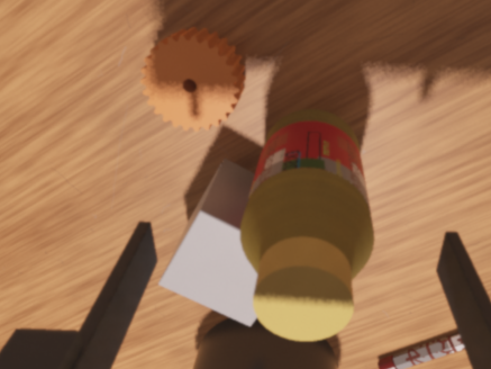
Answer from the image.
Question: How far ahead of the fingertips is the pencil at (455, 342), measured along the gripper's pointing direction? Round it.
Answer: Approximately 6 cm

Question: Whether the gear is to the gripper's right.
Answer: Nope

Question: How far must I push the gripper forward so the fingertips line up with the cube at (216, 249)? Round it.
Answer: Approximately 3 cm

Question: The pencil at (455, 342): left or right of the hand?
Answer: Right

